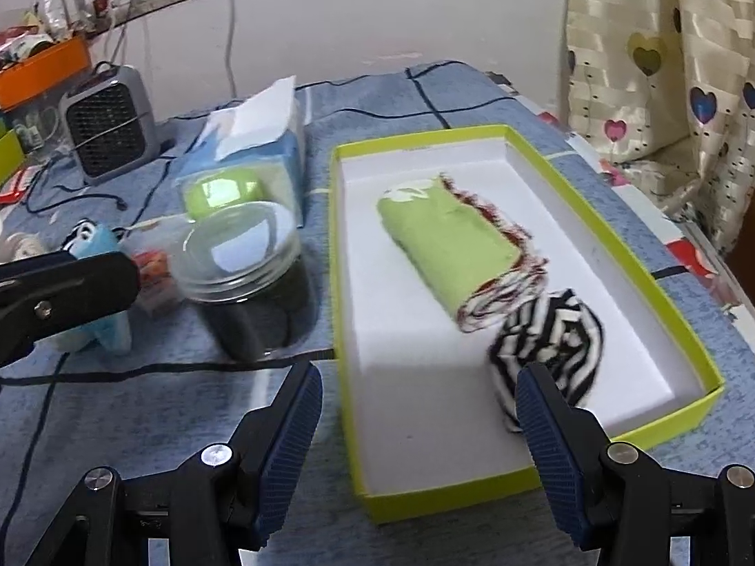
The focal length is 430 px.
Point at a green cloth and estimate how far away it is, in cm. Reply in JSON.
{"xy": [454, 247], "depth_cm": 21.4}
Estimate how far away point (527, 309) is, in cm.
18.4
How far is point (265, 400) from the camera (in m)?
0.190
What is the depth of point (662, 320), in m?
0.180
